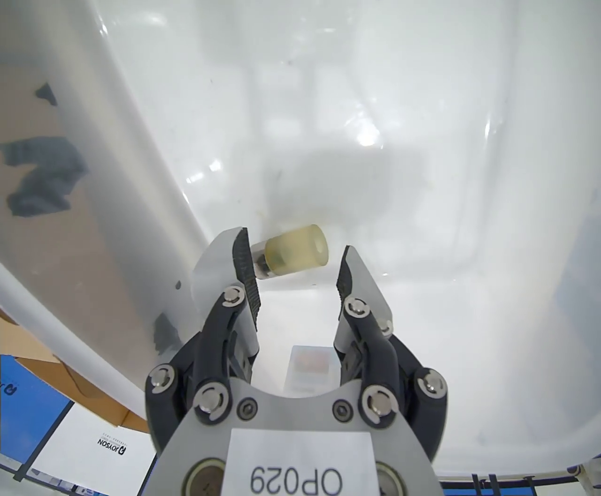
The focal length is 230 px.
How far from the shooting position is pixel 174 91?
0.11 metres

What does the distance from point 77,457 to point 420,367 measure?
3.58 m

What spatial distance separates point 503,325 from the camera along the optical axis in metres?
0.16

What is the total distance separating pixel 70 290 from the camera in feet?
0.30

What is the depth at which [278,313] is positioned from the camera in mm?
195

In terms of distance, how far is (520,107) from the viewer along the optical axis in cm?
8.9

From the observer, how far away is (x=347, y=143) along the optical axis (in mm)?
111

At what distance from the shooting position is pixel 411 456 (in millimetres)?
50

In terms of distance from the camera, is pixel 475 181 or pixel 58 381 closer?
pixel 475 181

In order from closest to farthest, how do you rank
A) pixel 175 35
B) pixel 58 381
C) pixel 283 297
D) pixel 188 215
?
1. pixel 175 35
2. pixel 188 215
3. pixel 283 297
4. pixel 58 381

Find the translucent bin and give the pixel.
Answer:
(140, 164)

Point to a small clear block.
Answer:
(312, 371)

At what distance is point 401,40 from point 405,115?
0.03 m

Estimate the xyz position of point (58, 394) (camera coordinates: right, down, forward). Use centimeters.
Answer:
(-230.9, 142.4, 202.4)

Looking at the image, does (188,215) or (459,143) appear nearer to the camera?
(459,143)

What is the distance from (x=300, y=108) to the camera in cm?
10.6

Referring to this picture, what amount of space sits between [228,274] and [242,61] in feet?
0.32

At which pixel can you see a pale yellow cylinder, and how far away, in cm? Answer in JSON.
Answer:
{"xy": [296, 251], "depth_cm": 12.2}

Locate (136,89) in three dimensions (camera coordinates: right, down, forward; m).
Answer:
(-0.080, -0.085, 0.111)

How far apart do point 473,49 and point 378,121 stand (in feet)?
0.15
